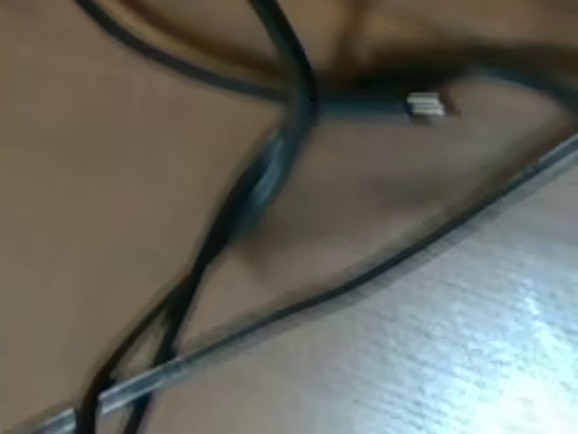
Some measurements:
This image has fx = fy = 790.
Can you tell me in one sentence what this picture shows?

A blurry close-up of dark cables crossing over a brownish surface, with a shiny, pale area at the lower right.

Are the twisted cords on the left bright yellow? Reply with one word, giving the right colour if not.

Black

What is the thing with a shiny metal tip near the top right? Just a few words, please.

The connector end of a cable

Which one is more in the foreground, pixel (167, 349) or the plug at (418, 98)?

the plug at (418, 98)

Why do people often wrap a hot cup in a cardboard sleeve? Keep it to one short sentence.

It keeps the heat from burning their fingers.

